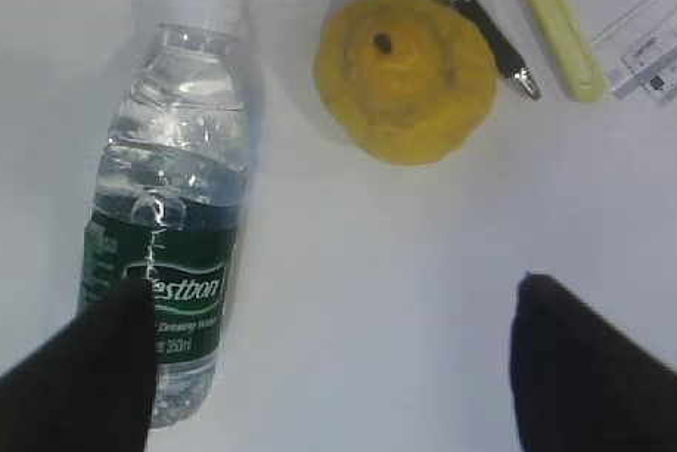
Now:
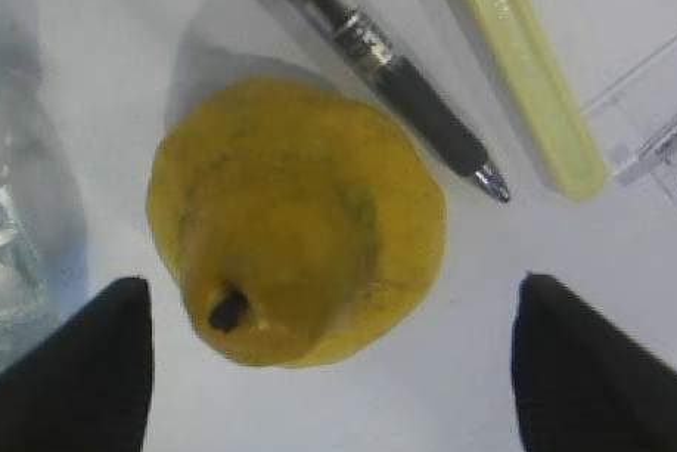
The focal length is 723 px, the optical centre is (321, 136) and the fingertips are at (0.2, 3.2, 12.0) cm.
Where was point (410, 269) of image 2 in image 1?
[476, 84]
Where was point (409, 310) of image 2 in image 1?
[474, 119]
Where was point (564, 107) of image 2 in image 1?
[575, 34]
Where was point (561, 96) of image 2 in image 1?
[573, 27]
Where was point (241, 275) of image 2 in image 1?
[388, 32]
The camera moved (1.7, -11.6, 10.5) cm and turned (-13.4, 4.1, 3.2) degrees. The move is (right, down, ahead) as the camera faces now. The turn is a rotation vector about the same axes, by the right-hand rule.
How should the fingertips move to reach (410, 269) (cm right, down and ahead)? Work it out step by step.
In image 1: (476, 84)
Lens distortion: small
Corrected for the turn = (476, 84) rotated by (13.4, -4.1, -3.2) degrees = (420, -98)
Parallax in y = -98 - 269 = -367 px
Pixels from centre = -98 - 136 = -234 px
Depth = (focal length × move down - pixels from centre × move ahead) / parallax = (723 × (-11.6) - (-234) × 10.5) / (-367) = (-8386.8 - (-2457)) / (-367) = -5929.8 / (-367) = 16.2 cm
Right of the camera = (x - centre x) × depth / focal length = (410 - 321) × 16.2 / 723 = 2.0 cm
Down from the camera = (y - centre y) × depth / focal length = (269 - 136) × 16.2 / 723 = 3.0 cm
Offset = (right, down, depth) - fingertips = (2.0, 3.0, 16.2) - (0.2, 3.2, 12.0) = (1.8, -0.2, 4.2) cm
Between the fingers? no
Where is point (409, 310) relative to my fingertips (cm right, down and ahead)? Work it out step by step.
In image 1: (474, 119)
Lens distortion: small
Corrected for the turn = (474, 119) rotated by (13.4, -4.1, -3.2) degrees = (419, -60)
Parallax in y = -60 - 310 = -370 px
Pixels from centre = -60 - 136 = -196 px
Depth = (focal length × move down - pixels from centre × move ahead) / parallax = (723 × (-11.6) - (-196) × 10.5) / (-370) = (-8386.8 - (-2058)) / (-370) = -6328.8 / (-370) = 17.1 cm
Right of the camera = (x - centre x) × depth / focal length = (409 - 321) × 17.1 / 723 = 2.1 cm
Down from the camera = (y - centre y) × depth / focal length = (310 - 136) × 17.1 / 723 = 4.1 cm
Offset = (right, down, depth) - fingertips = (2.1, 4.1, 17.1) - (0.2, 3.2, 12.0) = (1.9, 0.9, 5.1) cm
Between the fingers? no
